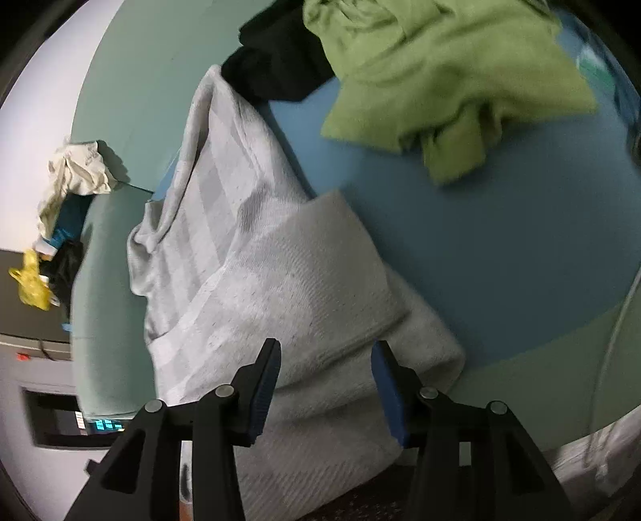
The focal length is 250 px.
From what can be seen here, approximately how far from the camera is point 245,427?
6.1 cm

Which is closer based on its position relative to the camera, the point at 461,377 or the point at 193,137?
the point at 461,377

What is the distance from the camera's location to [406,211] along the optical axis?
13.4cm

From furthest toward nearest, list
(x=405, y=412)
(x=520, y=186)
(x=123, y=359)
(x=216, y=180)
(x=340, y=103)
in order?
(x=123, y=359), (x=216, y=180), (x=340, y=103), (x=520, y=186), (x=405, y=412)

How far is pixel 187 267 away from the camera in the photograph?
299 mm

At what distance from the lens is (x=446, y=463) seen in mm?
42

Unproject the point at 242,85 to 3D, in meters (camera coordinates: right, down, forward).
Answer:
(-0.094, -0.231, 0.224)

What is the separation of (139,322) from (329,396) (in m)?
0.578

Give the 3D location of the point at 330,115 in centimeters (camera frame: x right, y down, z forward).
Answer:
(0.8, -11.6, 15.2)

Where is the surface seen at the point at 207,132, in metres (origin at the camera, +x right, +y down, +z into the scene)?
(-0.179, -0.229, 0.317)

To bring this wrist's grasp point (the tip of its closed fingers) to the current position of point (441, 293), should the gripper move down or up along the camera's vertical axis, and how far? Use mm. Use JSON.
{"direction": "up", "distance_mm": 27}

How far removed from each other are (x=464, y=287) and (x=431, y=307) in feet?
0.070

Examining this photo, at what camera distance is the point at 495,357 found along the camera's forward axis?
0.098m

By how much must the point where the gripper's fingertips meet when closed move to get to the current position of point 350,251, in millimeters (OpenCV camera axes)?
(16, -50, 10)

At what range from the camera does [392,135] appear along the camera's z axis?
0.128m

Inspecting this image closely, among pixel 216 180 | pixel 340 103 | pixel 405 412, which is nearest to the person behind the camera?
pixel 405 412

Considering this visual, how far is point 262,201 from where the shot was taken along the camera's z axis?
0.641ft

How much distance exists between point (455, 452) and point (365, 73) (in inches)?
7.95

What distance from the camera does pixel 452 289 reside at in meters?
0.115

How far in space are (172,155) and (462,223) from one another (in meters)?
0.624

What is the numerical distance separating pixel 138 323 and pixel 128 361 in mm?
101

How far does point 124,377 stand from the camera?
0.405 m

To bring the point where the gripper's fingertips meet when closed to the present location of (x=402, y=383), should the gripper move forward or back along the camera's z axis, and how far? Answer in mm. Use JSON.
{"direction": "back", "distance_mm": 50}

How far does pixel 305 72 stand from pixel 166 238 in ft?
1.131

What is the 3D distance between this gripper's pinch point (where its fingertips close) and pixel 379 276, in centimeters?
4.8

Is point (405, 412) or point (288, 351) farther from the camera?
point (288, 351)

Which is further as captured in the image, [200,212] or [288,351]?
[200,212]
